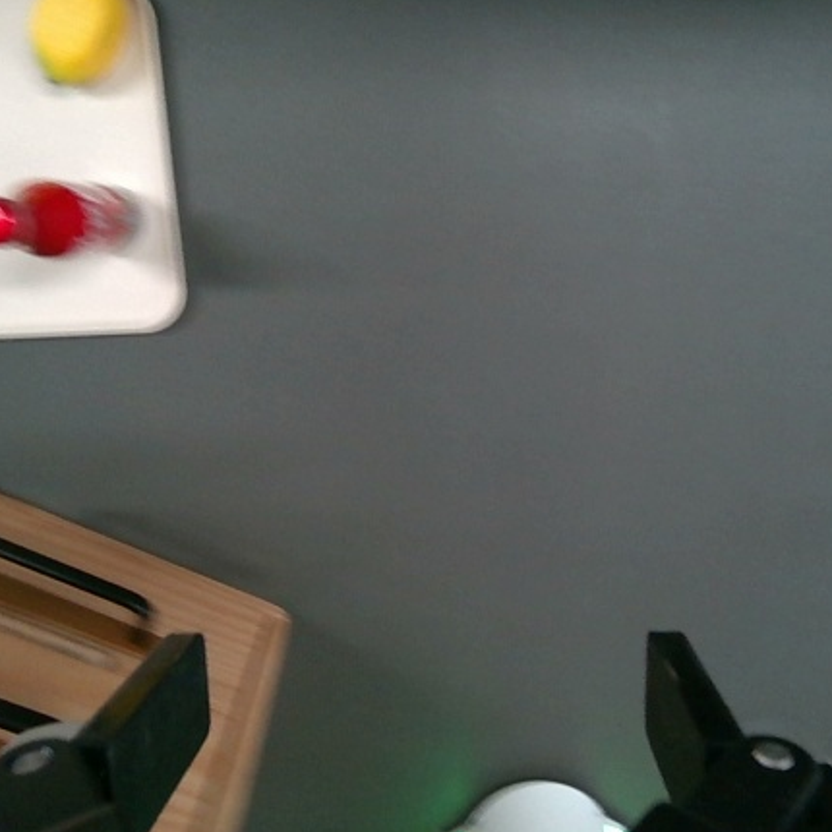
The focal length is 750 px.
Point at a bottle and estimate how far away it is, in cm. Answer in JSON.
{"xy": [51, 219], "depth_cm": 44.0}
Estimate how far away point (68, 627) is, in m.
0.488
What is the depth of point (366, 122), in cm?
56.9
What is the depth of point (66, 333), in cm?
58.1
